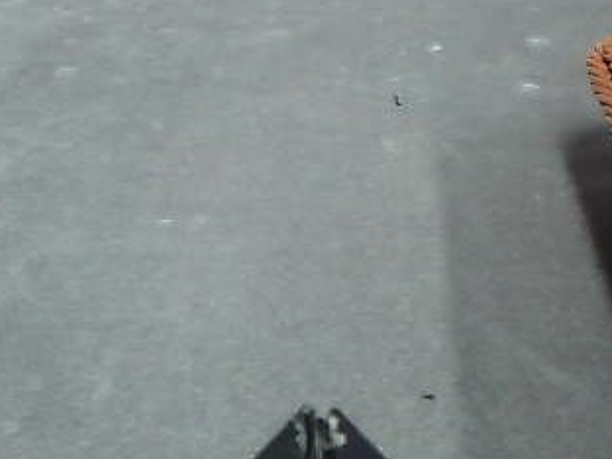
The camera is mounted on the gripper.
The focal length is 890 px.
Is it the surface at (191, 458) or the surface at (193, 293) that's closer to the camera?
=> the surface at (191, 458)
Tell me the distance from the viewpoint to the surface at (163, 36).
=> 625 mm
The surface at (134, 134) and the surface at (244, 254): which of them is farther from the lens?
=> the surface at (134, 134)
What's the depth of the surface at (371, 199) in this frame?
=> 413 mm
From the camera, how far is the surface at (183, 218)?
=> 408 mm
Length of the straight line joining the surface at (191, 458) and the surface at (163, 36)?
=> 406 mm
